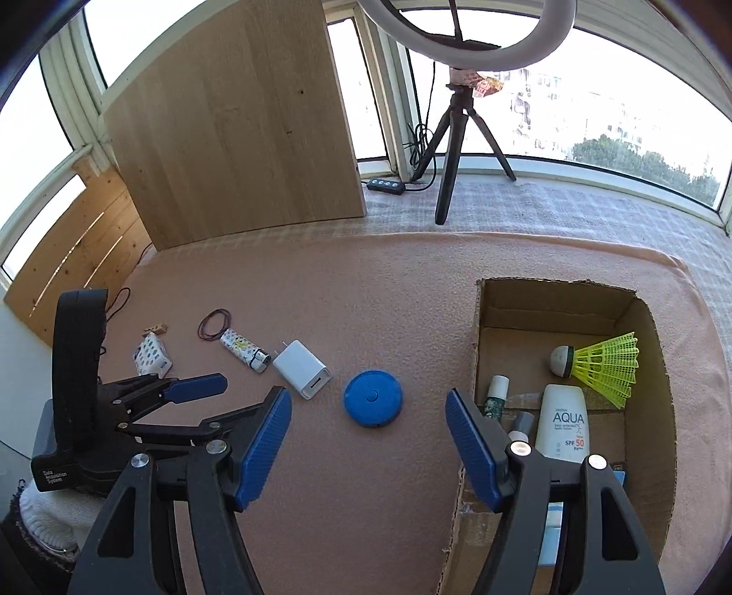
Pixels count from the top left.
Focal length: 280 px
From where this photo was taken, how far away is the blue round disc at (372, 397)? A rough figure will do. Use a full sentence.
=> As far as I can tell, the blue round disc at (372, 397) is 23 centimetres from the camera.
Grasp planning: width of the blue round disc at (372, 397)? A rough figure will do. Use a full sentence.
=> The width across the blue round disc at (372, 397) works out to 5 centimetres.
the white plug-in charger at (301, 368) or the wooden board at (229, 135) nearer to camera
Use a full sentence.
=> Depth-wise, of the white plug-in charger at (301, 368) and the wooden board at (229, 135), the nearer is the white plug-in charger.
